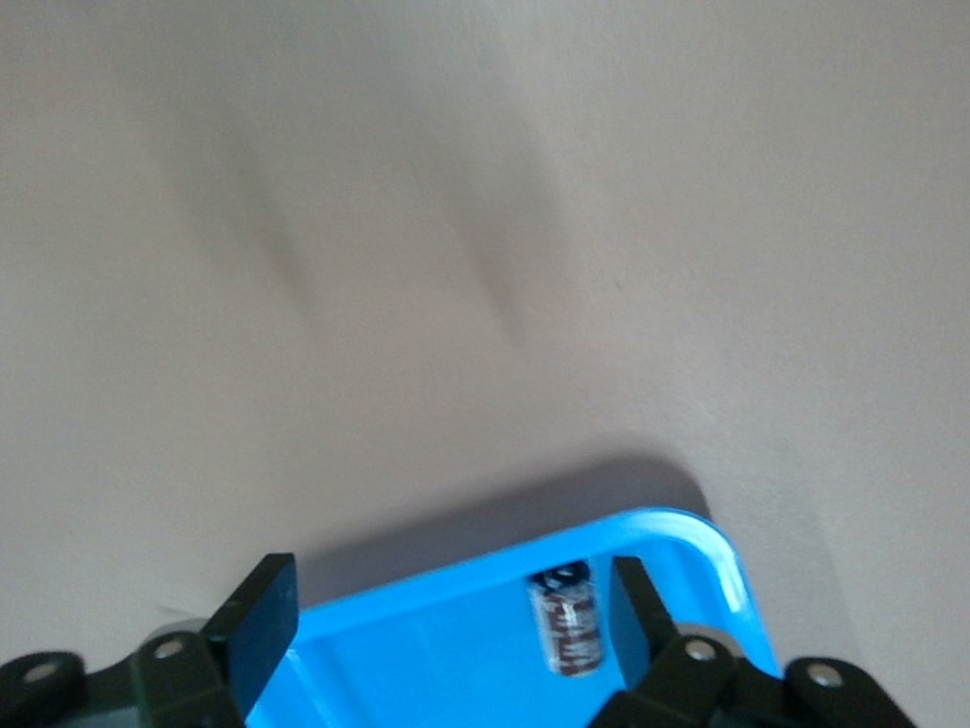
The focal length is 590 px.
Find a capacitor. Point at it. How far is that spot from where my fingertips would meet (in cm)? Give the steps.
Where the fingertips would meet: pixel (453, 592), depth ≈ 16.4 cm
Capacitor: pixel (566, 618), depth ≈ 26.3 cm
Ahead = object depth − fingertip depth = 26.3 − 16.4 = 9.9 cm
Right of the fingertips ≈ 4.5 cm
Down from the fingertips ≈ 4.9 cm
Straight-line distance = √(ahead² + right² + down²) = √(9.9² + 4.5² + 4.9²) = 11.9 cm
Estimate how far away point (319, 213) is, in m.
0.26
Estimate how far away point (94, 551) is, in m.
0.32
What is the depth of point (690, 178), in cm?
23.9
